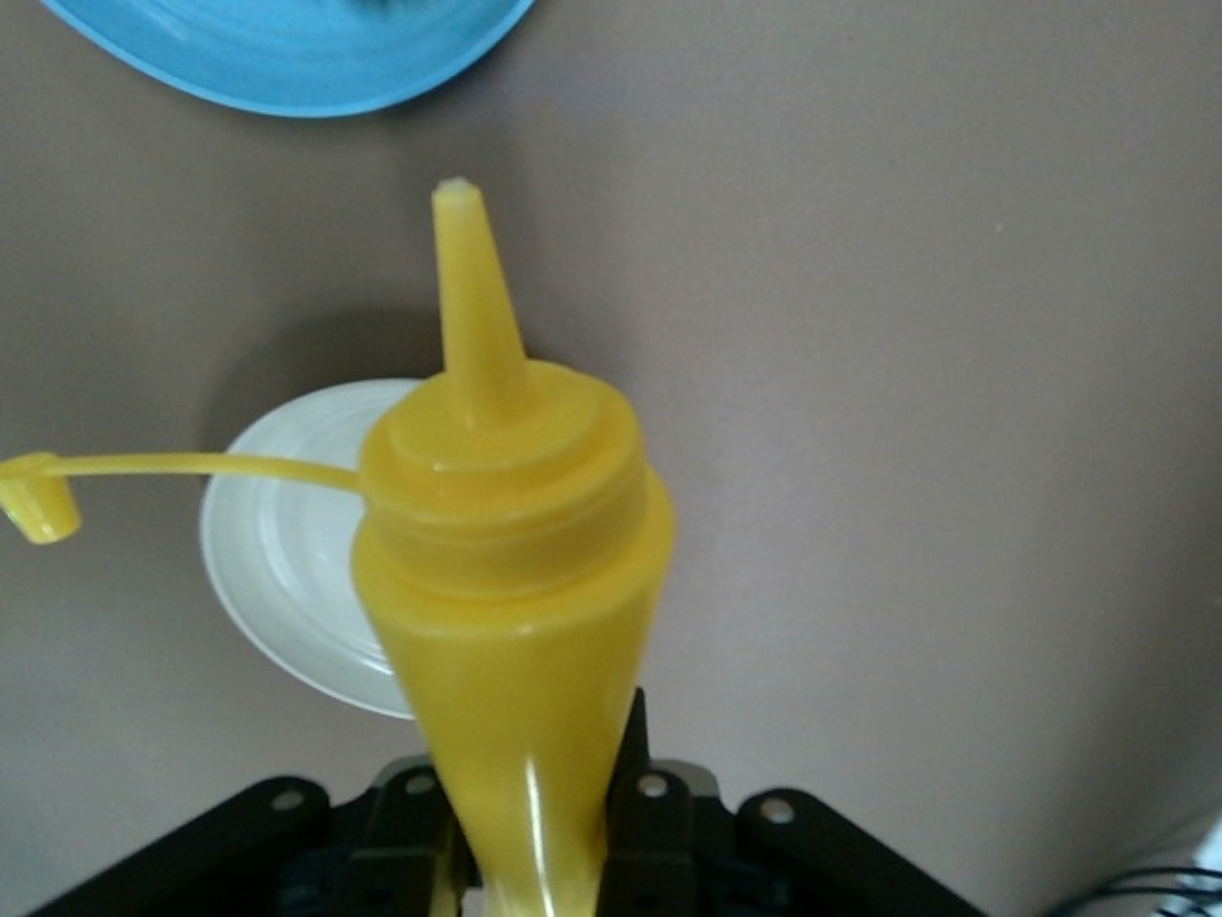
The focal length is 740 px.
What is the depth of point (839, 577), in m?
0.368
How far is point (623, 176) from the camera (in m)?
0.272
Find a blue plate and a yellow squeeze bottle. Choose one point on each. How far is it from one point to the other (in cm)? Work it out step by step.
Blue plate: at (294, 58), depth ≈ 23.8 cm
Yellow squeeze bottle: at (510, 553), depth ≈ 7.9 cm
Offset across the image ≈ 16.9 cm
Depth offset = 23.8 - 7.9 = 15.9 cm
Total distance = √(offset across the image² + depth offset²) = √(16.9² + 15.9²) = 23.2 cm
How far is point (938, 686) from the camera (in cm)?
40.7
